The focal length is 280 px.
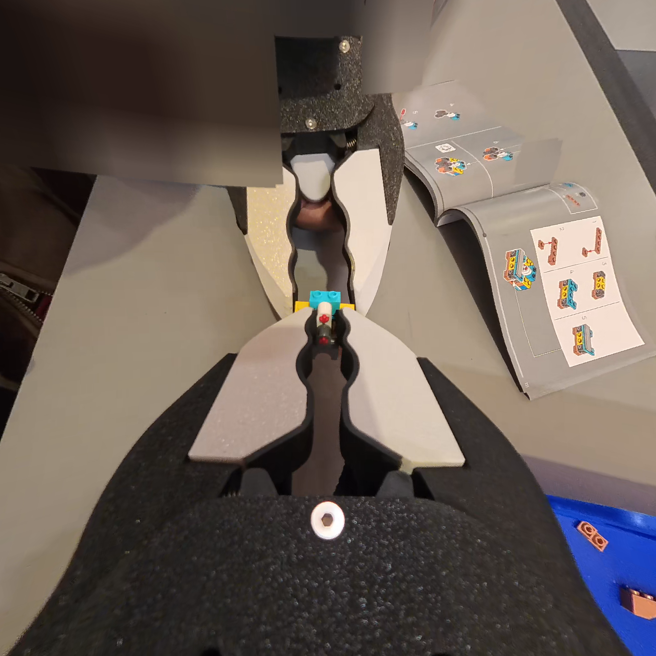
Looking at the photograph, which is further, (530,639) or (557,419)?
(557,419)

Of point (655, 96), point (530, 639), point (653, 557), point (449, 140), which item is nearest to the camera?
point (530, 639)

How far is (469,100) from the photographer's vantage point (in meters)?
0.320

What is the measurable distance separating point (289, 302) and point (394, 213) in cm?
7.5

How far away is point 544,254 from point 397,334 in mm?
135

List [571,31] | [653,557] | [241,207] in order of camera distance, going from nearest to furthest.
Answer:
1. [241,207]
2. [653,557]
3. [571,31]

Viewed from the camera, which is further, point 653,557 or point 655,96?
point 655,96

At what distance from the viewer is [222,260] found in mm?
242

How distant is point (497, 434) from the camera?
0.232 feet

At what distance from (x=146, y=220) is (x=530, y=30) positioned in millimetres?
554

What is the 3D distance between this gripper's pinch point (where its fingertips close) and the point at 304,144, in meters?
0.094

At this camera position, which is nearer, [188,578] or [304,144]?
[188,578]

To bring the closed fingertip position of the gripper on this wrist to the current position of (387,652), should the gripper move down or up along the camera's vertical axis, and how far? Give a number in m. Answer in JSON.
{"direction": "down", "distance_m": 0.052}

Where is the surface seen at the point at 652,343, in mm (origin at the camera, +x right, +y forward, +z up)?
(269, 228, -13)

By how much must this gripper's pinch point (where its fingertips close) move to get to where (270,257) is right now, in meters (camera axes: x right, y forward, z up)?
(-0.031, 0.003, 0.030)

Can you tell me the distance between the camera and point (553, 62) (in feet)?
1.164

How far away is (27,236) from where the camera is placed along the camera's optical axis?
0.219m

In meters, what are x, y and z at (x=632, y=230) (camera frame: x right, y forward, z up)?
(0.297, 0.269, 0.096)

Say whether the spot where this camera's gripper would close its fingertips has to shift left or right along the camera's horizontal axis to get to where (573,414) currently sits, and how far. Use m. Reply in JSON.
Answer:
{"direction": "right", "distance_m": 0.186}

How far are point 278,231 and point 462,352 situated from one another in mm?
170

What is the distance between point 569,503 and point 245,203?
0.203 meters

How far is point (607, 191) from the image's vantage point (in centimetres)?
28.5

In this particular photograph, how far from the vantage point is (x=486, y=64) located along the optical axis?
0.349 m

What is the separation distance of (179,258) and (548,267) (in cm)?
31.0

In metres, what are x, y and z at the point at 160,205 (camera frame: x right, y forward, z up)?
(-0.157, 0.258, 0.115)

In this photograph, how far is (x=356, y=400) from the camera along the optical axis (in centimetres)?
7.9

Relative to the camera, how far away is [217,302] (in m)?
0.228
